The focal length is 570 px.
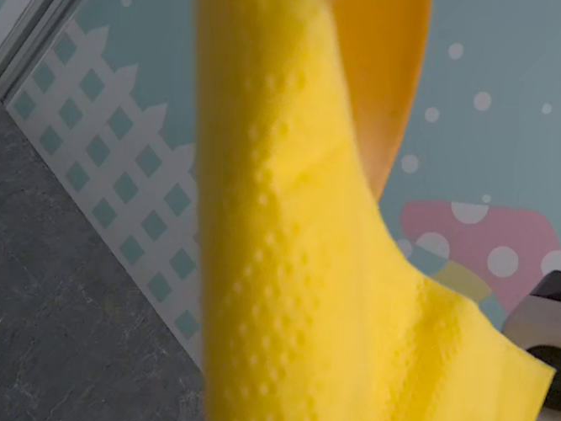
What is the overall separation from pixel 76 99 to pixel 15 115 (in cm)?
10.3

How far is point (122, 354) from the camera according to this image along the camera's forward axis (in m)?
0.620

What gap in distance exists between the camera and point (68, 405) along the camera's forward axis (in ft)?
1.732

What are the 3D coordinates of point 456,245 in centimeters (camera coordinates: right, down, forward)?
(19.7, 3.7, 61.4)

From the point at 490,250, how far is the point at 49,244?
1.609ft

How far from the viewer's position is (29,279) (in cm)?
59.7

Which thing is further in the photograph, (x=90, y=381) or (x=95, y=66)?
(x=95, y=66)

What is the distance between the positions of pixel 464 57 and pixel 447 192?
0.133 m

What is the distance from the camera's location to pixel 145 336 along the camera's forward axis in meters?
0.666

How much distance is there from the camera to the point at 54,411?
20.23 inches

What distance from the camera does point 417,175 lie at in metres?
0.621

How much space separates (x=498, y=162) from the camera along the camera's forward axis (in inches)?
23.20

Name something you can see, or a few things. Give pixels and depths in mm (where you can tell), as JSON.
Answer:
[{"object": "spoon", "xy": [378, 19]}, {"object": "paper napkin", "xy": [309, 327], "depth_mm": 64}]

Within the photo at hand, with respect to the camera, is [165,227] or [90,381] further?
[165,227]

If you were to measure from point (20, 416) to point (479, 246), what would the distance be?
474 mm

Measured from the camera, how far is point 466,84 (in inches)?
23.34

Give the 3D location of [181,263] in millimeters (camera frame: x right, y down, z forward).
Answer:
(-126, 66, 743)
